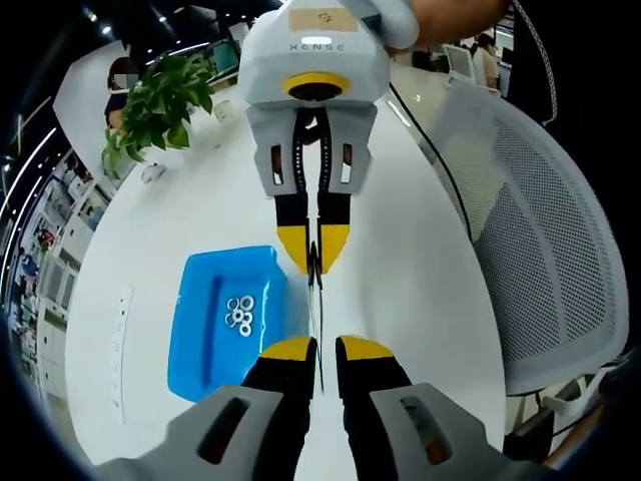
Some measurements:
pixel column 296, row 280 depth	24 cm
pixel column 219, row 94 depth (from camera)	109 cm
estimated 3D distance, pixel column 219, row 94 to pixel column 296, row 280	155 cm
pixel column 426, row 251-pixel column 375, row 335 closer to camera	pixel column 375, row 335
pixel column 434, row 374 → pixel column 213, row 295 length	27 cm
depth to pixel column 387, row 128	40 cm
